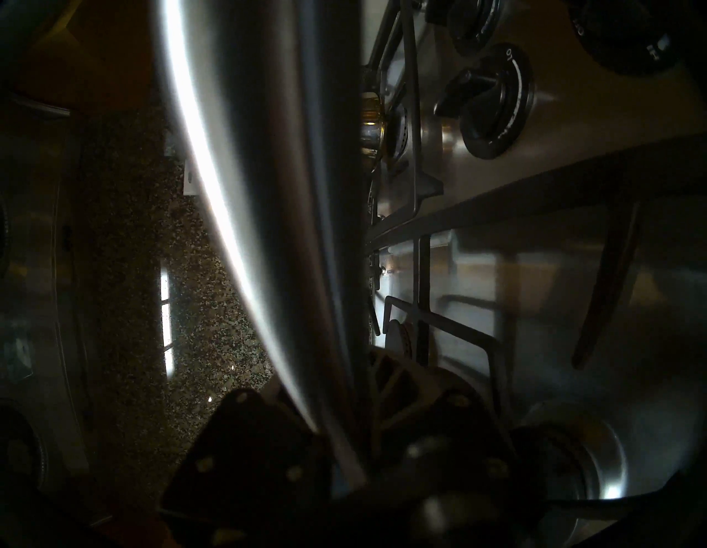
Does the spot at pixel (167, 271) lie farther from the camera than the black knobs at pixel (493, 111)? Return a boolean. true
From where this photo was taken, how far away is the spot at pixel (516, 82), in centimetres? It's roughly 11.8 cm from the lens.
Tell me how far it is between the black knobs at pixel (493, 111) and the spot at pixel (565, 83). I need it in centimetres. Looks like 4.6 cm.
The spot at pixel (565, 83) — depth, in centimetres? I'd say 9.0 cm.
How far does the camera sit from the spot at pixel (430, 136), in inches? About 8.7 in.
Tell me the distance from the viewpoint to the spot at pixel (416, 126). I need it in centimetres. I'd estimate 22.8 cm.
